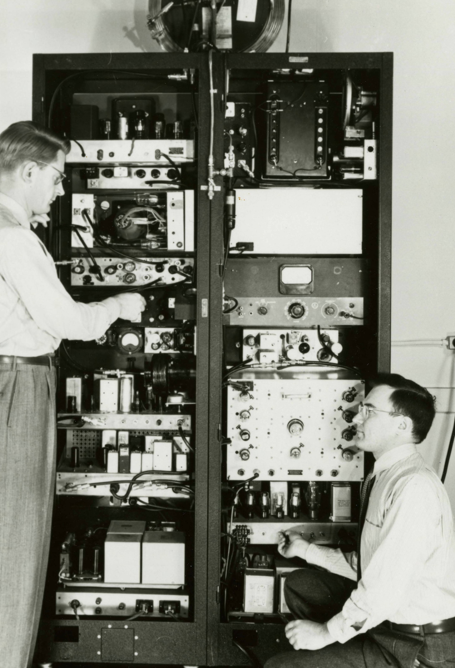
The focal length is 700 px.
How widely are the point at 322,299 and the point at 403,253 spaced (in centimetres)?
70

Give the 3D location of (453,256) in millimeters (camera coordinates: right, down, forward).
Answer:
(1034, -353, 3242)

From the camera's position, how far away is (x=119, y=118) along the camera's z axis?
9.13 feet

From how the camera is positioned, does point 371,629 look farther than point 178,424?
No

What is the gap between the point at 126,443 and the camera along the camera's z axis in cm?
276

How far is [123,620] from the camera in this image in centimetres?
259

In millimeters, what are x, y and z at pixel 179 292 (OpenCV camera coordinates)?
(-197, -168, 2892)

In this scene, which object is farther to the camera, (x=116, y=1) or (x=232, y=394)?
(x=116, y=1)

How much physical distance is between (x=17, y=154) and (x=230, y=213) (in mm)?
786

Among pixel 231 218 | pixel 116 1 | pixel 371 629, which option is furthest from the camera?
pixel 116 1

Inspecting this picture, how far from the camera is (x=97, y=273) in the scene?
108 inches

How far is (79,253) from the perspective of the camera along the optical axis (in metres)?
2.79

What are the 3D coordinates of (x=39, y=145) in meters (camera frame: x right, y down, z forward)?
(-0.61, -0.61, 2.28)

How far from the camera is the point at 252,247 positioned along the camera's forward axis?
8.77 feet

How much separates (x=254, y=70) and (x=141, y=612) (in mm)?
2114

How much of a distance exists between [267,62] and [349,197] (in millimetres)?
577

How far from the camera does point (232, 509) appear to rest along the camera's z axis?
8.90 feet

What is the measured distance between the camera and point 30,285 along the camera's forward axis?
84.7 inches

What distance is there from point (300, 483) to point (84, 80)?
1890mm

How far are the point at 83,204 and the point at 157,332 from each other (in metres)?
0.58

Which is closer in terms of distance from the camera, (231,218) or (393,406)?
(393,406)

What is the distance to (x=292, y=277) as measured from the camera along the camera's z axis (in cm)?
272

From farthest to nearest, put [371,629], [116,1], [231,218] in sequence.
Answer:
[116,1] → [231,218] → [371,629]
